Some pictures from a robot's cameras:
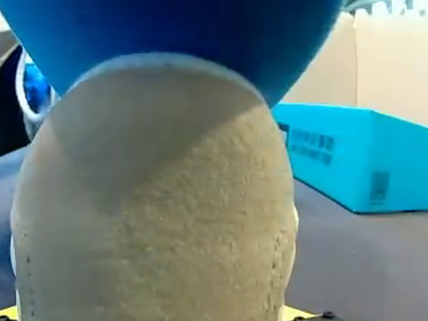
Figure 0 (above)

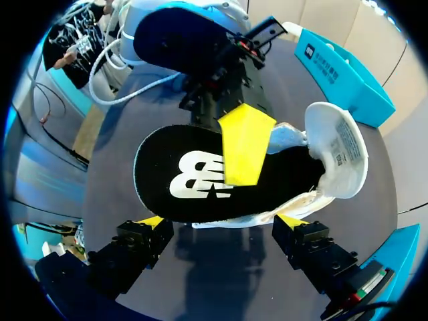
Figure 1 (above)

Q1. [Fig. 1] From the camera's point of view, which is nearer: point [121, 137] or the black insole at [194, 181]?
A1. It looks like the black insole at [194, 181] is nearer.

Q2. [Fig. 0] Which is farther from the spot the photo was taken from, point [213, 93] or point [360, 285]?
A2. Point [360, 285] is further away.

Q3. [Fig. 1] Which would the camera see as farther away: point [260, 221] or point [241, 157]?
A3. Point [260, 221] sits farther back.

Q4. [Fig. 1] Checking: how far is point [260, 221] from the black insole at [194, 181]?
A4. Roughly 78 millimetres in a straight line.

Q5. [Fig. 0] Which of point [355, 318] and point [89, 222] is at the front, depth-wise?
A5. Going with point [89, 222].

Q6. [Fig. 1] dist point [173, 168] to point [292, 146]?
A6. Approximately 125 millimetres.

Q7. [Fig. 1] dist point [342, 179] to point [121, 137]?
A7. Approximately 373 millimetres.

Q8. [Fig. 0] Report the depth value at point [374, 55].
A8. Looks like 1984 millimetres.

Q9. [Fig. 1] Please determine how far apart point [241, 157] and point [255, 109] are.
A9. ~26 millimetres

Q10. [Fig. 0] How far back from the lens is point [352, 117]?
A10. I'd estimate 372 millimetres.

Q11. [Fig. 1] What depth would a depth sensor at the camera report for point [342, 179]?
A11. Point [342, 179] sits about 89 millimetres away.

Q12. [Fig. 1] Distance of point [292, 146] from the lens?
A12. It's roughly 139 millimetres from the lens.

